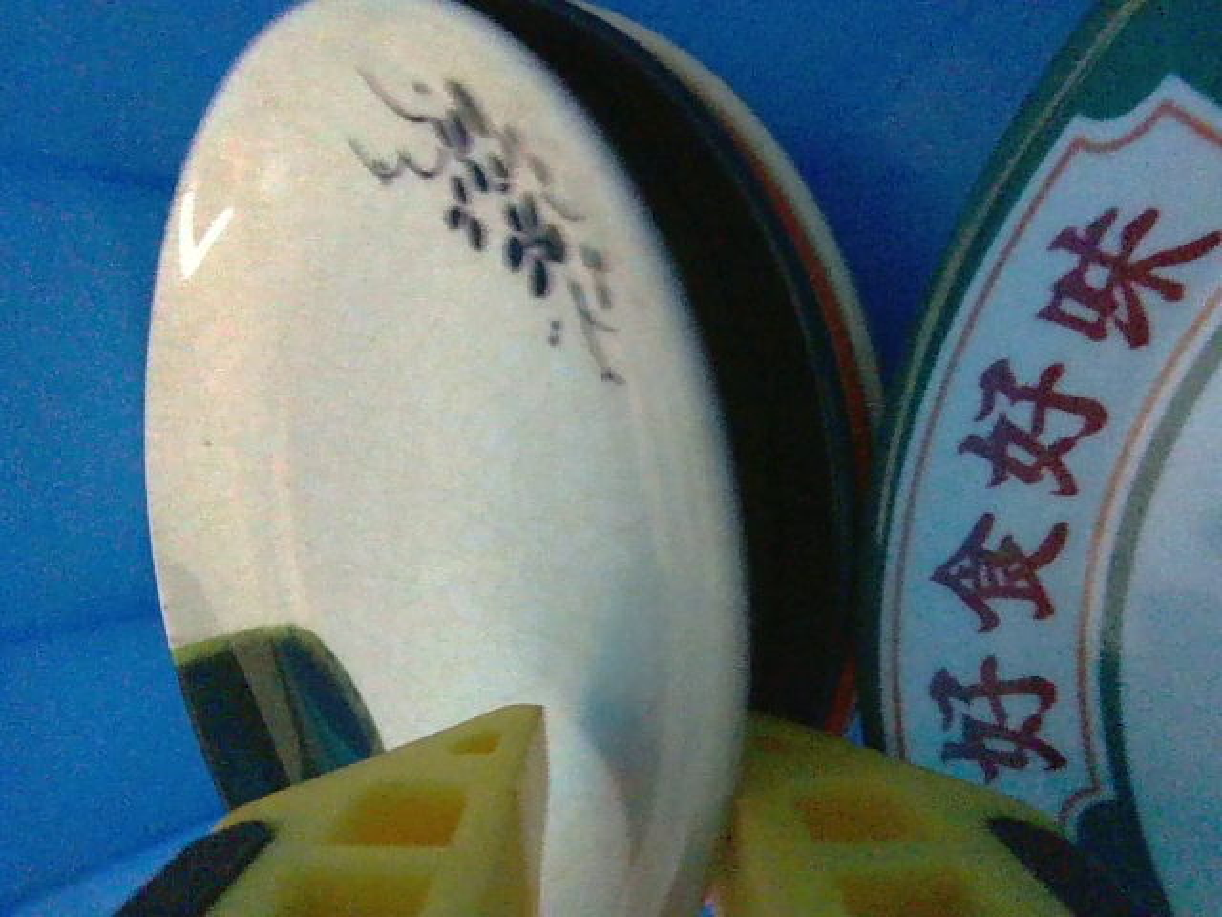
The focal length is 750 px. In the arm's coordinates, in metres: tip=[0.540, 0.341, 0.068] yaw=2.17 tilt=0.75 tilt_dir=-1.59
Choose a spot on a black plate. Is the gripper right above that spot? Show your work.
Black plate: pixel (764, 383)
Where the gripper would land: (624, 743)
Gap right in the image ≈ 0.018 m
Gap up in the image ≈ 0.044 m
Image right, in the arm's axes = (cos(yaw), sin(yaw)) = (cos(2.17), sin(2.17)) = (-0.564, 0.826)
Image up, in the arm's axes = (-sin(yaw), cos(yaw)) = (-0.826, -0.564)
Move = gap right × image right + gap up × image up = 0.018 × (-0.564, 0.826) + 0.044 × (-0.826, -0.564) = (-0.046, -0.010) m
Target = tip + move = (0.540, 0.341) + (-0.046, -0.010) = (0.494, 0.331) m
Length of the move = √((-0.046)² + (-0.010)²) = 0.047 m
Lined up (within 0.02 m)? 0.047 ≥ 0.02, so no
